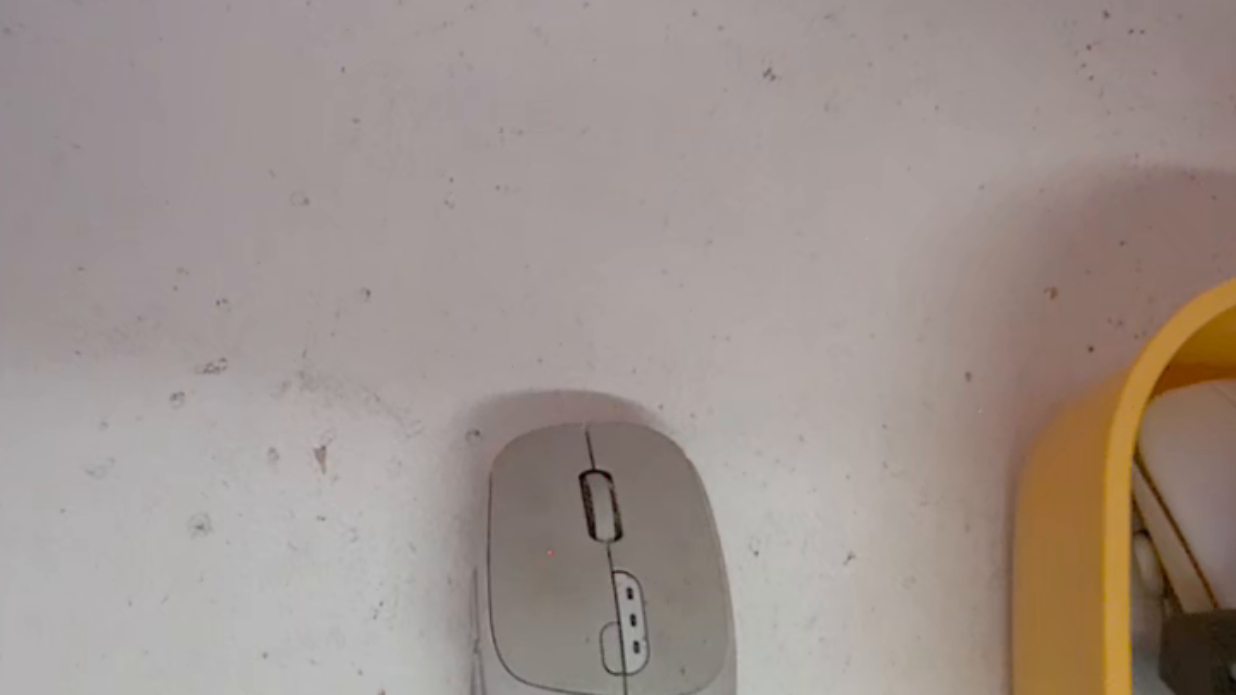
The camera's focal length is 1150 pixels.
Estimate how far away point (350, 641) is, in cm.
29.2
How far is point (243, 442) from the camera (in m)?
0.29
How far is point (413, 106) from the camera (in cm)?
30.9
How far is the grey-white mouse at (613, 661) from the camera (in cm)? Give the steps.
Actual span ≈ 6.0 cm
Opposite edges: (476, 661), (733, 661)
Span in pixels = 733 − 476 = 257 px
Distance = focal length × actual span / span in pixels = 1150 × 6.0 / 257 = 26.8 cm
